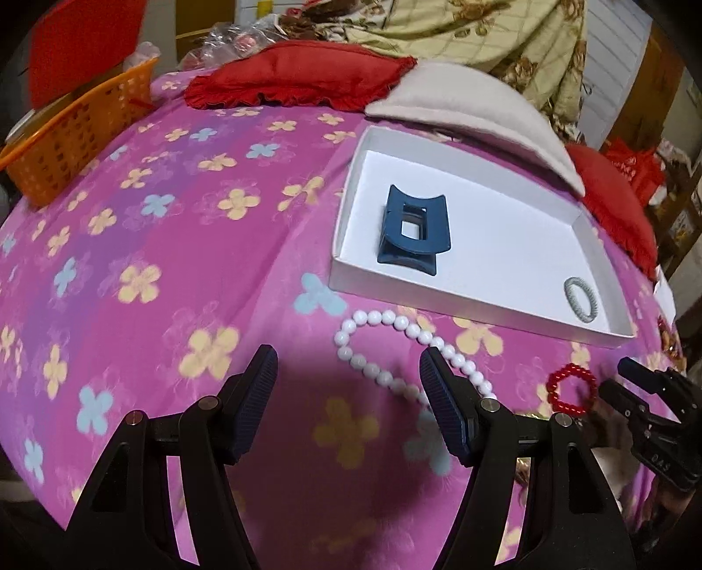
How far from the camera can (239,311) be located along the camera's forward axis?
16.1 centimetres

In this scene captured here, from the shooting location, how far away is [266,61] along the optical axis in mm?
335

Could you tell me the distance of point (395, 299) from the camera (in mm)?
175

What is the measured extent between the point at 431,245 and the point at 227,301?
0.143 metres

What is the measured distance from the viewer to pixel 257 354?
0.105 meters

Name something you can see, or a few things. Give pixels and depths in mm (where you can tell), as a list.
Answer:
- white tray [351,281]: 168 mm
- pink flowered cloth [145,246]: 178 mm
- white bead bracelet [395,347]
- orange basket [75,145]

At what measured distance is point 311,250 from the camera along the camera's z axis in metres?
0.193

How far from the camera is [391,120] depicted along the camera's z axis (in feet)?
1.153

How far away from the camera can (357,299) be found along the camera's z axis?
0.591 feet

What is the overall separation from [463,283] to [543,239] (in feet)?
0.542

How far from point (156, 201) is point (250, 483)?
0.823ft

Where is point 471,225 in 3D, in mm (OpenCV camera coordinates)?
(123, -61, 243)

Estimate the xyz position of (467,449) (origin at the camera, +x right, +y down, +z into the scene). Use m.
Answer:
(0.034, 0.046, 0.062)

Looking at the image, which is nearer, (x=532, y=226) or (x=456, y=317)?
(x=456, y=317)

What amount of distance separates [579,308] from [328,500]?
0.918ft

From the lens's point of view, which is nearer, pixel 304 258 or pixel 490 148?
pixel 304 258

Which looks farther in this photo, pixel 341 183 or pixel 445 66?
pixel 445 66

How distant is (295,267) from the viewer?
183 millimetres
